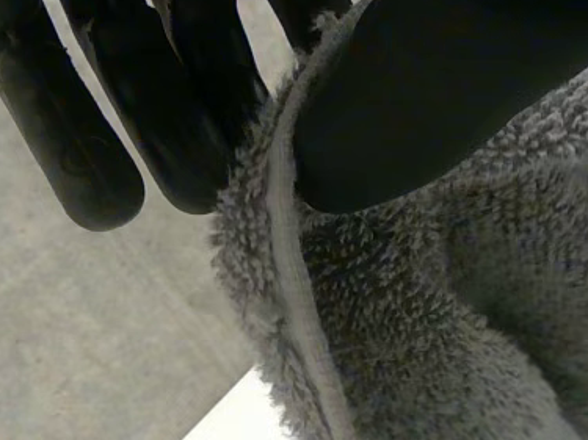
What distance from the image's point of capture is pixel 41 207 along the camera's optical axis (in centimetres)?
65.6

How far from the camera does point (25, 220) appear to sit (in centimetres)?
64.8

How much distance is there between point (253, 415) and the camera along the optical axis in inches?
26.14

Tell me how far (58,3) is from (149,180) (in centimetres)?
22.4

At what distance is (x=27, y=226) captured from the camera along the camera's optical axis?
647 mm

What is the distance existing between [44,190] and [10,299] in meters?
0.123

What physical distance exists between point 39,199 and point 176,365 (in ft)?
0.806

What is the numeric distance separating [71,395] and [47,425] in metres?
0.038

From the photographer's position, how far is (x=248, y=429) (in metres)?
0.645

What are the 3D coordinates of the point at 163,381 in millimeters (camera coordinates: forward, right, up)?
(709, -152, -188)

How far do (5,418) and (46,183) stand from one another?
25.1cm

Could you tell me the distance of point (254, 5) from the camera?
0.811m

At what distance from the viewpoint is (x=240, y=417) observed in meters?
0.678

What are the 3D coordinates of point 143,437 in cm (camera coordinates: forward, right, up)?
(69.2, -17.2, -24.8)

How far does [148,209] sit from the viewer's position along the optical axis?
717 millimetres

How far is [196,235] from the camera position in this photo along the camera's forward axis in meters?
0.745

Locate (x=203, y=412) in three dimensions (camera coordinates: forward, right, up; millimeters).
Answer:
(729, -109, -230)
